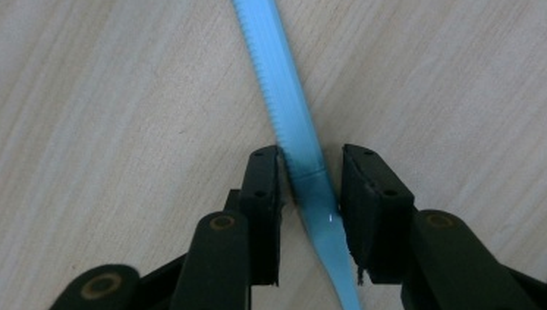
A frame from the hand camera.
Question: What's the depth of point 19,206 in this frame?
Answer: 0.118 meters.

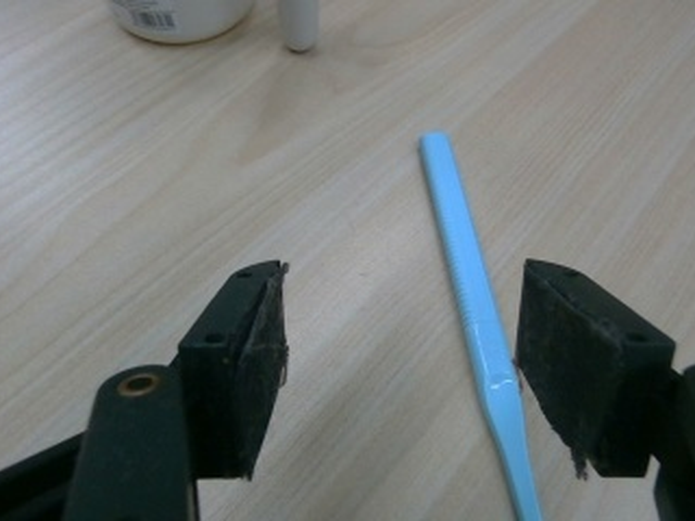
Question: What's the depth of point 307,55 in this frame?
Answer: 0.222 meters.

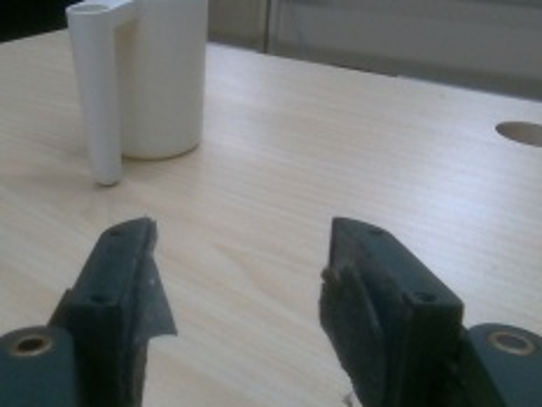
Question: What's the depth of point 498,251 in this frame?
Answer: 0.262 meters.

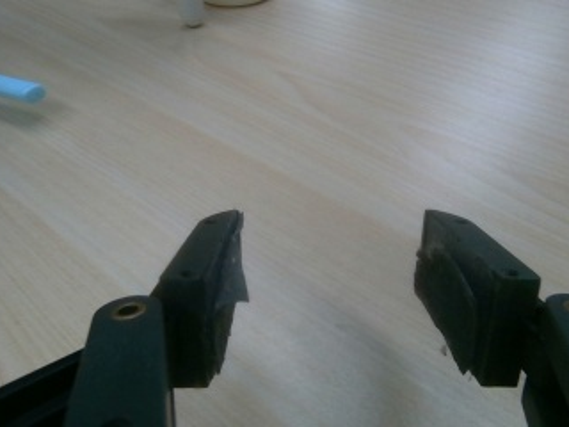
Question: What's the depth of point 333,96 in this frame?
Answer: 0.216 meters.

